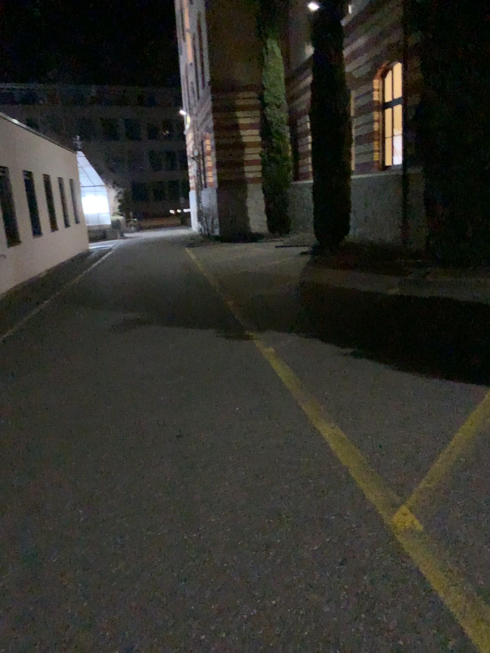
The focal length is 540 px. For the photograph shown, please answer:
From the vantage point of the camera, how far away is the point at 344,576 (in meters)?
2.19

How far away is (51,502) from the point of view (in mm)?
2957

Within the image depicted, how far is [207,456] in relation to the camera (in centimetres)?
332

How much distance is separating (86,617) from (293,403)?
225 cm

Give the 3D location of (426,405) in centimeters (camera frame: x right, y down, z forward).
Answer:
(127, 60, 378)

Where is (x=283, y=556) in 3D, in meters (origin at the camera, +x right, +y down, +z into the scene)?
(0.17, 1.02, 2.34)

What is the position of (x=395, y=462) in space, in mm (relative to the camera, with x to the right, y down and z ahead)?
(851, 799, 3047)

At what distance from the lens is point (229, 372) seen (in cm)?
488

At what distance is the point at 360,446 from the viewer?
10.7 ft

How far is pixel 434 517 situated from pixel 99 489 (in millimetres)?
1767

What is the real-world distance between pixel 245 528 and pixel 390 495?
77 centimetres

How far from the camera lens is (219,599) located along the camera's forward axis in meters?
2.12

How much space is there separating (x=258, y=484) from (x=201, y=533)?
482mm

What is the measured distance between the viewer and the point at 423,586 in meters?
2.07

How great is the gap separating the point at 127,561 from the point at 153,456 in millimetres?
1006

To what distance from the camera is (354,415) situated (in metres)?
3.73

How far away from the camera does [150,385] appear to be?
472 cm
